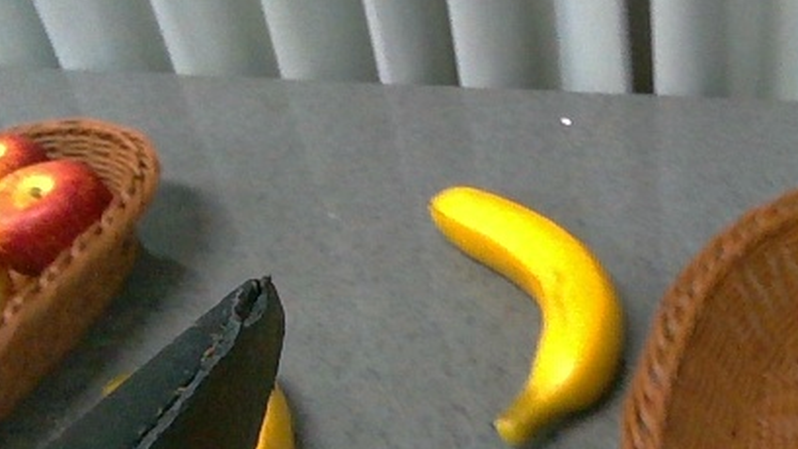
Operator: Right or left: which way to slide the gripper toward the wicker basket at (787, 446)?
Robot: right
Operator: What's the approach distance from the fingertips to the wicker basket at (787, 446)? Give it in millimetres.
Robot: 134
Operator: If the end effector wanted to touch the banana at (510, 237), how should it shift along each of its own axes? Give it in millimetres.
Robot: 8 left, 201 down and 262 forward
